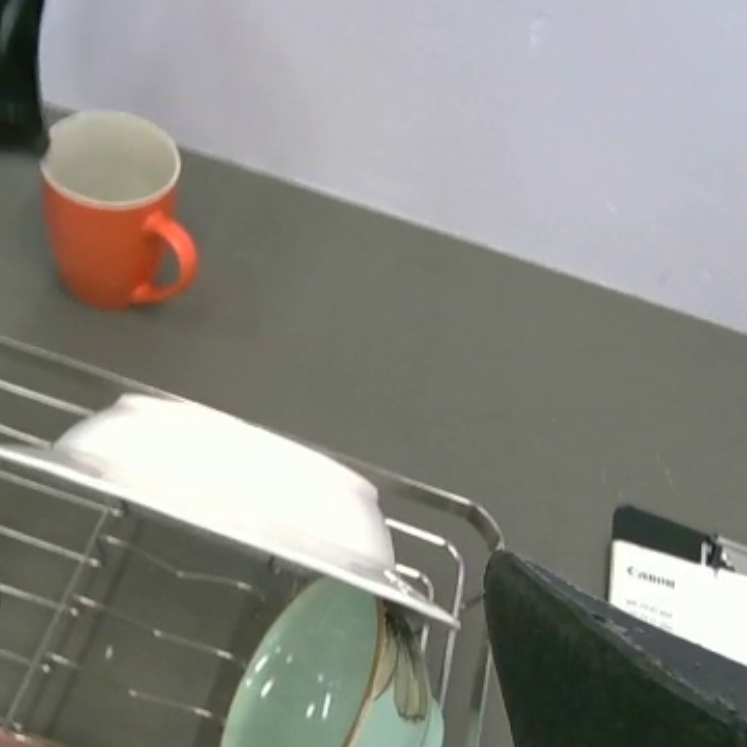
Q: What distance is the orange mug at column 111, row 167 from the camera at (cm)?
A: 50.8 centimetres
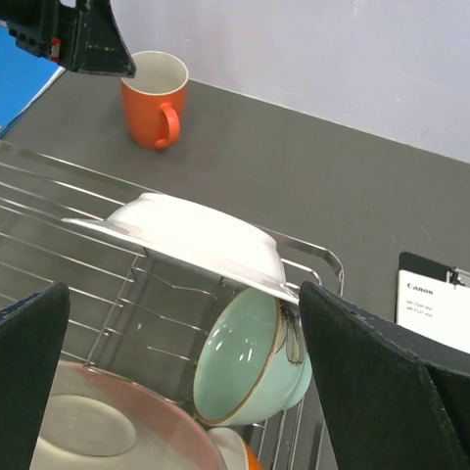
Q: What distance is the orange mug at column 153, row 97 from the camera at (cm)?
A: 43.6 centimetres
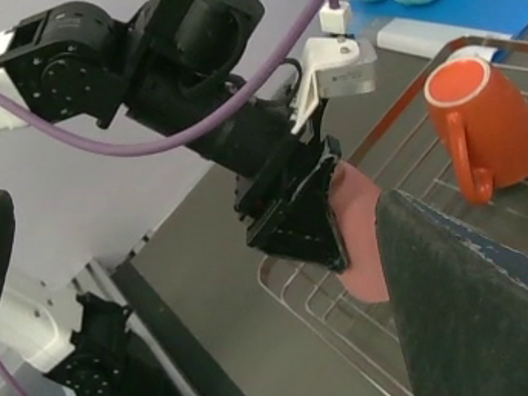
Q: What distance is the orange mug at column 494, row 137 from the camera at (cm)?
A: 50.4 centimetres
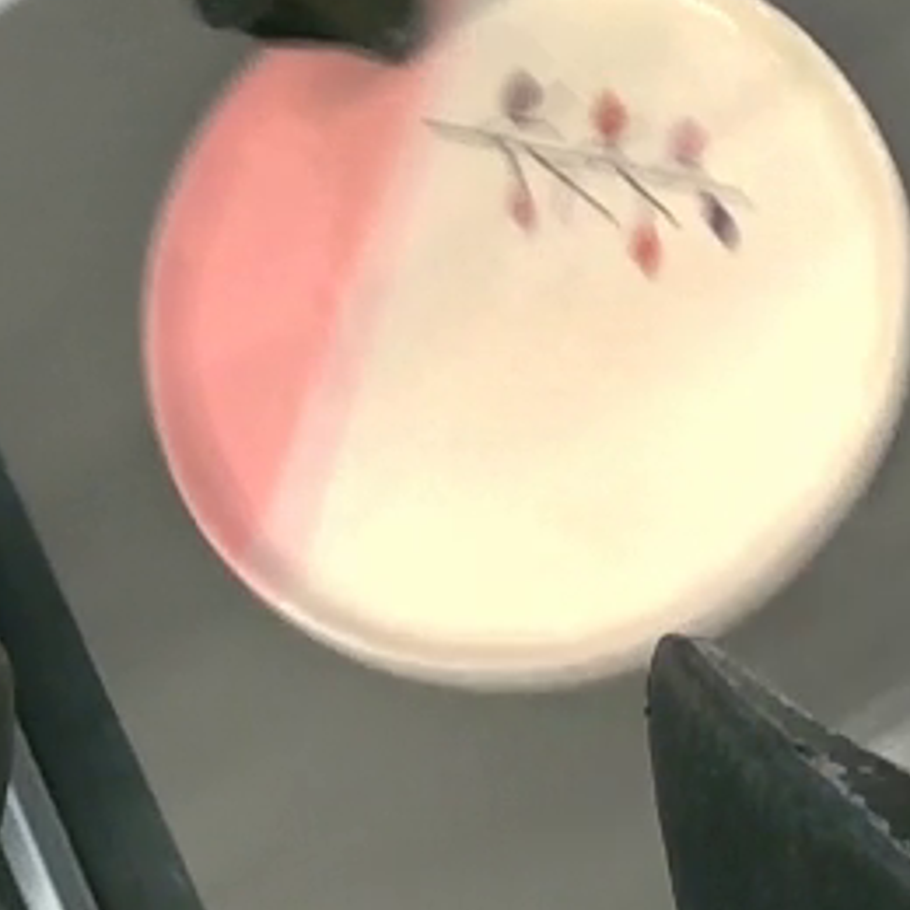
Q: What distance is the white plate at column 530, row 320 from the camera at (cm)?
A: 37.6 centimetres
